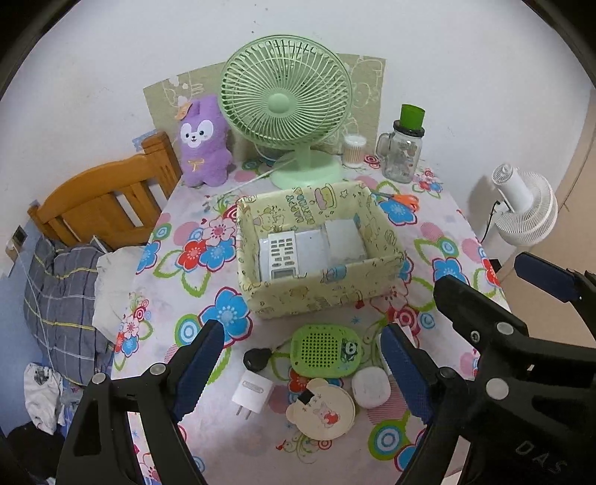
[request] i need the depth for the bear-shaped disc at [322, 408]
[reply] 0.231m.
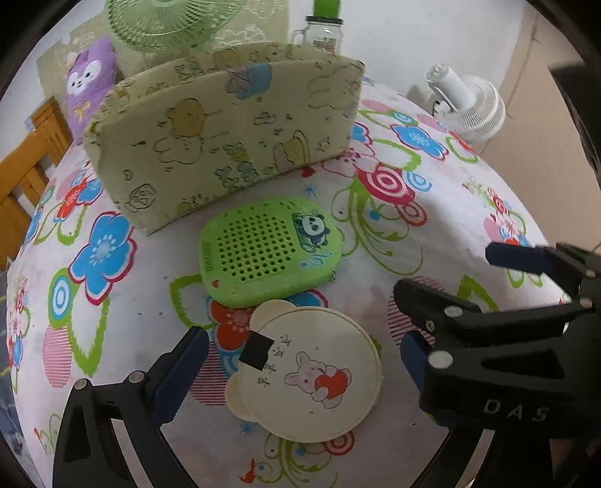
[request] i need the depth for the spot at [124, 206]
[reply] 0.113m.
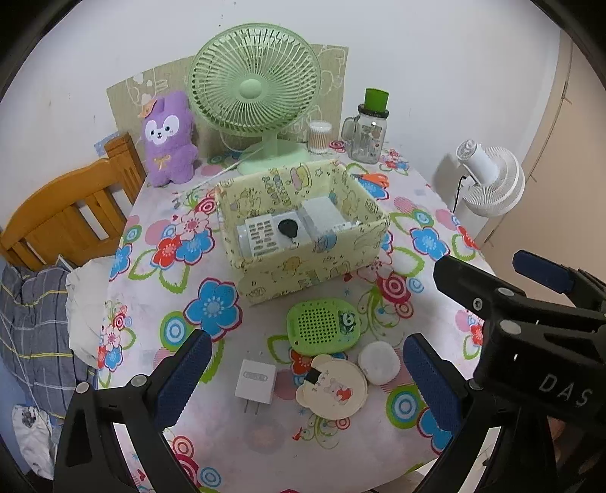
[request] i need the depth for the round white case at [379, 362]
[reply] 0.245m.
